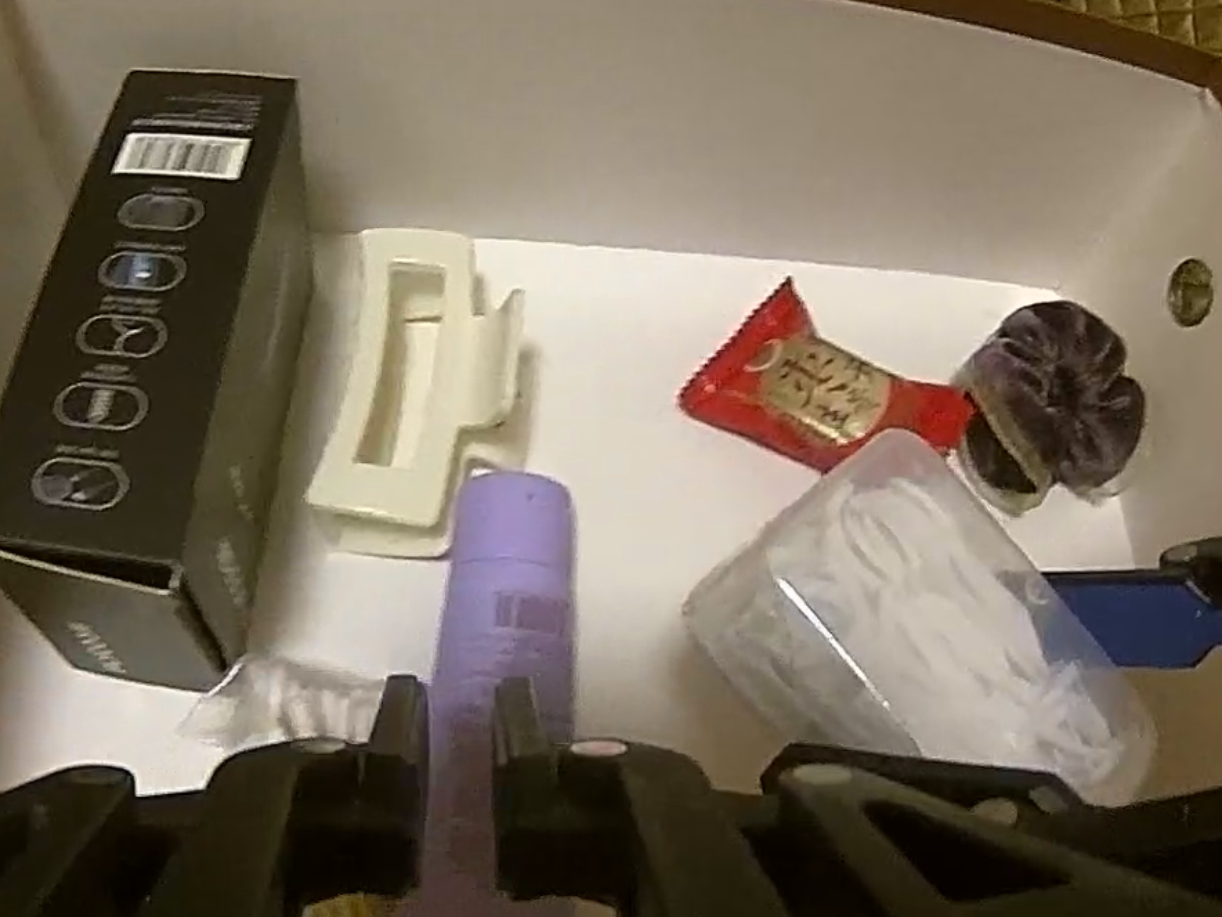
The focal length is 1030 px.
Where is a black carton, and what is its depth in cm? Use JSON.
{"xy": [125, 484], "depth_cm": 17.5}
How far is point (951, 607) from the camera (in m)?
0.163
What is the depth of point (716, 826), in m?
0.084
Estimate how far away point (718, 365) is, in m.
0.279
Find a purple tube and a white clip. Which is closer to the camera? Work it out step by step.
Purple tube: pixel (508, 603), depth ~ 22.6 cm
White clip: pixel (401, 447), depth ~ 25.0 cm
Depths: 22.6 < 25.0
Closer to the camera: purple tube
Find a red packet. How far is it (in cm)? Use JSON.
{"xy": [777, 385], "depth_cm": 26.8}
